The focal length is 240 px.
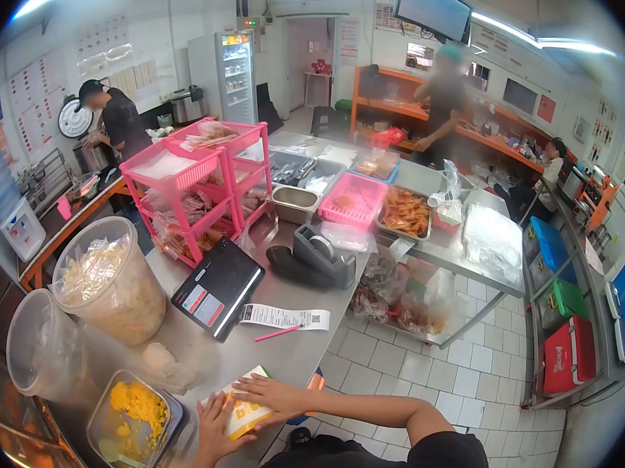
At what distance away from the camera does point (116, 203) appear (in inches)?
57.65

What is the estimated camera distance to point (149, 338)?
50.3 centimetres

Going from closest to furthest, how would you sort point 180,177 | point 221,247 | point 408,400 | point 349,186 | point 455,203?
point 408,400, point 180,177, point 221,247, point 455,203, point 349,186

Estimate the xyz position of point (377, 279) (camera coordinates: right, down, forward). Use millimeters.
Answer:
(363, 249, 1292)

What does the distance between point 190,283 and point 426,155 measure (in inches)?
81.38

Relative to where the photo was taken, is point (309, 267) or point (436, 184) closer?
point (309, 267)

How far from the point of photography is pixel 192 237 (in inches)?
21.38

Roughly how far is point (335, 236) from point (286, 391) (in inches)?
19.79

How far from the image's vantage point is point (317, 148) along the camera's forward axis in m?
1.243

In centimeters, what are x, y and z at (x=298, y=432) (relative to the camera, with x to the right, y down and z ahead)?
(-6.1, 97.9, 88.4)

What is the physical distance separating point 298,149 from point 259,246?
1.913 feet

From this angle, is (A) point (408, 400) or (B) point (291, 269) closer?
(A) point (408, 400)

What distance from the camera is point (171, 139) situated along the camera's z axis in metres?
0.611

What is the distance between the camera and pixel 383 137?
6.975ft

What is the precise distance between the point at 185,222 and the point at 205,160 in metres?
0.153

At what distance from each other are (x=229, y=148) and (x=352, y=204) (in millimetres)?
526

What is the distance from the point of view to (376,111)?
2.638 metres

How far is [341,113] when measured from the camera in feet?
8.981

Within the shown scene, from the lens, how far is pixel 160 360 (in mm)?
433

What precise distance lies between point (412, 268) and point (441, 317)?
0.356 metres

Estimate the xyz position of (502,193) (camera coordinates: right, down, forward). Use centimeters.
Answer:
(202.5, -45.2, 194.6)

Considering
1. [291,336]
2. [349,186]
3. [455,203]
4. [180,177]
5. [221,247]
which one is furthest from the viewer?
[349,186]

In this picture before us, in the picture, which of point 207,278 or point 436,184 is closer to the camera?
point 207,278
